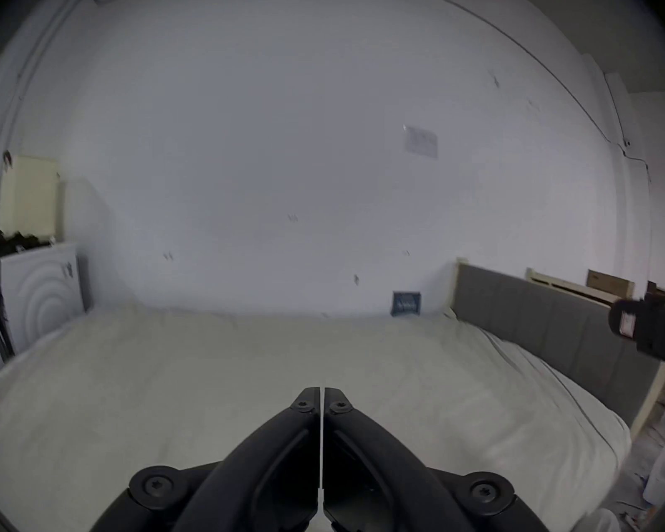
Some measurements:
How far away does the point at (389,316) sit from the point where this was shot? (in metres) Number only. 1.175
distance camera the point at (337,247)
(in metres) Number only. 1.096
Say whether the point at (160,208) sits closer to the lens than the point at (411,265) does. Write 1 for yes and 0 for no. 1
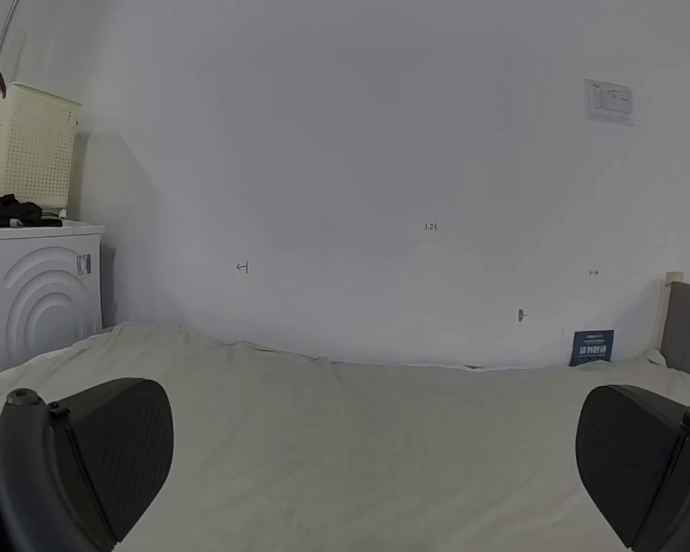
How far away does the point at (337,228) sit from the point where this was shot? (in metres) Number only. 1.140
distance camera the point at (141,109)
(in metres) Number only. 1.072
